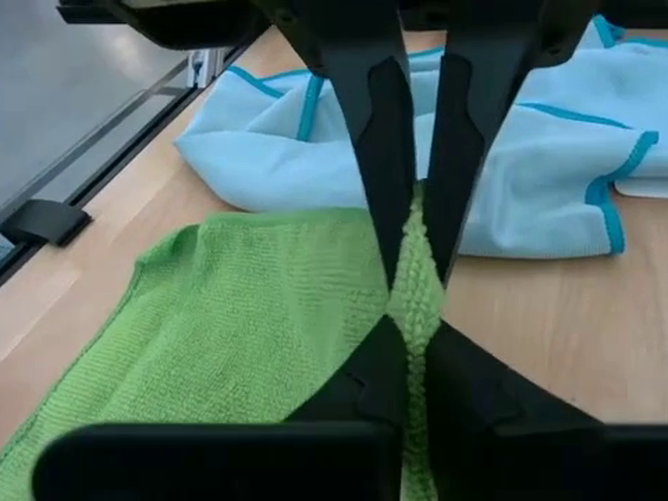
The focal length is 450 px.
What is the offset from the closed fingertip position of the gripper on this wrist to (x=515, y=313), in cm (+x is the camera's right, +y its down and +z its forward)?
(5.7, 0.7, 7.1)

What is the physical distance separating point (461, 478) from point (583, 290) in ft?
0.459

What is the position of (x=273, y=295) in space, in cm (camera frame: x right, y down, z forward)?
(-2.7, 2.1, 20.7)

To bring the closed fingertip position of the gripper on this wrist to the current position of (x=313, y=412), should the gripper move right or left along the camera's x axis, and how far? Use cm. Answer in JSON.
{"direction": "left", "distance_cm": 2.0}

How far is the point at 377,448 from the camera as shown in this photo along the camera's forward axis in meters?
0.034

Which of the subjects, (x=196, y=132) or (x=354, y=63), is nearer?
(x=354, y=63)

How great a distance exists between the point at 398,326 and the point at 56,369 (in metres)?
0.187

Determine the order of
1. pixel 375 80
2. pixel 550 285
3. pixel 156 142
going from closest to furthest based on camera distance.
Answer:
pixel 375 80 → pixel 550 285 → pixel 156 142

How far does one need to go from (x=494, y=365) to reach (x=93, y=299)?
221mm

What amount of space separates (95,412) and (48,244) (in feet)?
0.432

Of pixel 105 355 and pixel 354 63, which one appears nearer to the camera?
pixel 354 63

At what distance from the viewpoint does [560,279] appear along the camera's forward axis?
0.606 ft

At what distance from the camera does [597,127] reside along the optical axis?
215 millimetres

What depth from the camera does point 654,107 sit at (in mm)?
223

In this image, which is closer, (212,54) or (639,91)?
(639,91)

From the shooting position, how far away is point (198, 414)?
6.99 inches

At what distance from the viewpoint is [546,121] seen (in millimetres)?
223

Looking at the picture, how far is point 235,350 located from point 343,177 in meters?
0.101

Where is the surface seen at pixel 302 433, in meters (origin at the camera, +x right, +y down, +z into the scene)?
(-0.002, 0.014, 0.035)

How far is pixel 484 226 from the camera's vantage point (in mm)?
198

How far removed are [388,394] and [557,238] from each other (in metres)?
0.155

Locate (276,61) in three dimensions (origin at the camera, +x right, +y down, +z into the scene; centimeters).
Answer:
(-4.6, -15.4, 37.1)

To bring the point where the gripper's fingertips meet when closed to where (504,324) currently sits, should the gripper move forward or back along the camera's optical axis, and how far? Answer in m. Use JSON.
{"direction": "forward", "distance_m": 0.069}

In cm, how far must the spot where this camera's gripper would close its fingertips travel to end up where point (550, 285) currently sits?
10.6

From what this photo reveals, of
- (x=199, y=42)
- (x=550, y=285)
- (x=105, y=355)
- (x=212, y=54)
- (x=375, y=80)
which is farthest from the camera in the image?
(x=212, y=54)

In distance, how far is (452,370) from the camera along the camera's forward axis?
0.073m

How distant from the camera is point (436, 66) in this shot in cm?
27.8
